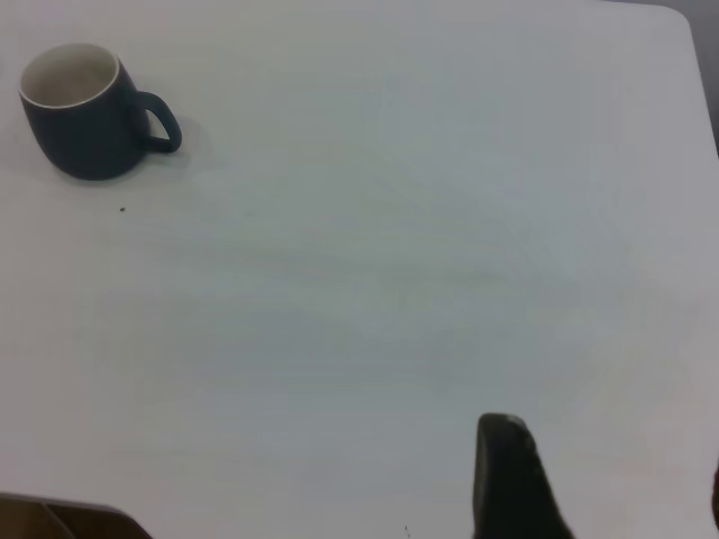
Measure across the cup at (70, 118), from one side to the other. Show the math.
True size: about 8.9 cm
Edge pixels: (34, 134), (136, 90)
Apparent size = sqrt((136 - 34)^2 + (134 - 90)^2) = 111 px
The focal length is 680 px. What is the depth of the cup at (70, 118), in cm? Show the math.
Depth = focal length * true size / apparent size = 680 * 8.9 / 111 = 54.5 cm
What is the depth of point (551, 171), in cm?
60.8
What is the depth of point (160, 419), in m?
0.486
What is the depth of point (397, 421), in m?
0.483
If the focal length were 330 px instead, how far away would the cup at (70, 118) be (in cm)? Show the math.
Depth = focal length * true size / apparent size = 330 * 8.9 / 111 = 26.5 cm
